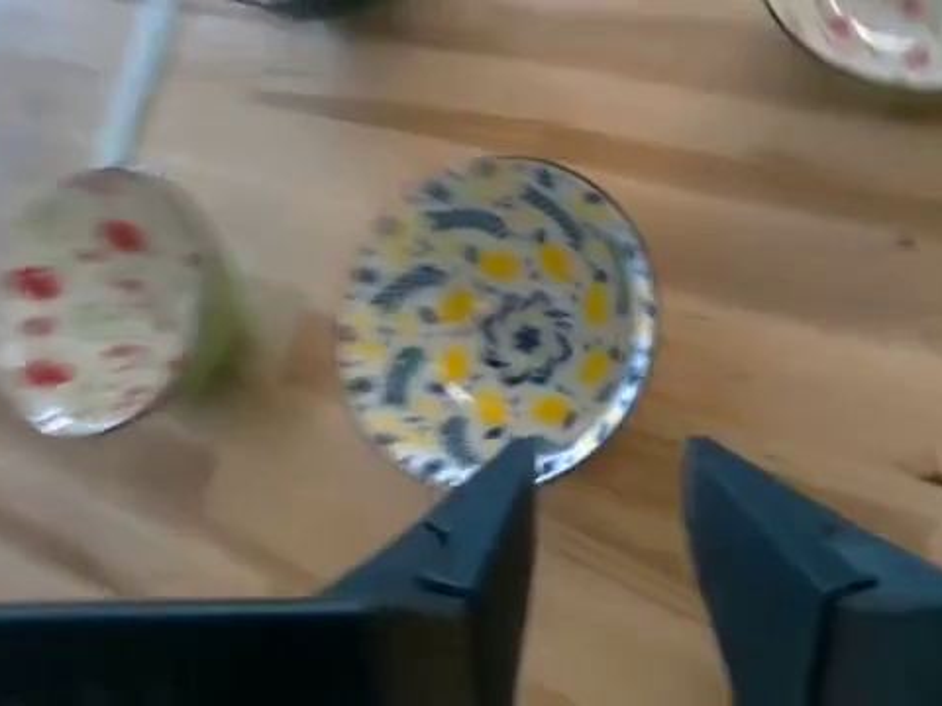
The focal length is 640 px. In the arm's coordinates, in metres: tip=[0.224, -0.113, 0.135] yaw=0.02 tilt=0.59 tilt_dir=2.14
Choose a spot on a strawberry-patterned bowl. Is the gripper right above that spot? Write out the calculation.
Strawberry-patterned bowl: pixel (921, 46)
Going straight down, the gripper lands at: (709, 450)
Error right in the picture ≈ 0.086 m
Error up in the picture ≈ 0.158 m
Picture right, in the arm's axes = (cos(yaw), sin(yaw)) = (cos(0.02), sin(0.02)) = (1.000, 0.020)
Picture up, in the arm's axes = (-sin(yaw), cos(yaw)) = (-0.020, 1.000)
Move = error right · picture right + error up · picture up = 0.086 · (1.000, 0.020) + 0.158 · (-0.020, 1.000) = (0.083, 0.160) m
Goal = tip + move = (0.224, -0.113) + (0.083, 0.160) = (0.307, 0.047) m
Distance to move = √(0.083² + 0.160²) = 0.180 m
Lined up (within 0.02 m)? 0.180 ≥ 0.02, so no
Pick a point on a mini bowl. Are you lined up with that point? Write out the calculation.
Mini bowl: pixel (114, 326)
Going straight down, the gripper lands at: (709, 450)
Error right in the picture ≈ -0.289 m
Error up in the picture ≈ 0.059 m
Picture right, in the arm's axes = (cos(yaw), sin(yaw)) = (cos(0.02), sin(0.02)) = (1.000, 0.020)
Picture up, in the arm's axes = (-sin(yaw), cos(yaw)) = (-0.020, 1.000)
Move = error right · picture right + error up · picture up = -0.289 · (1.000, 0.020) + 0.059 · (-0.020, 1.000) = (-0.290, 0.053) m
Goal = tip + move = (0.224, -0.113) + (-0.290, 0.053) = (-0.066, -0.060) m
Distance to move = √((-0.290)² + 0.053²) = 0.295 m
Lined up (within 0.02 m)? 0.295 ≥ 0.02, so no
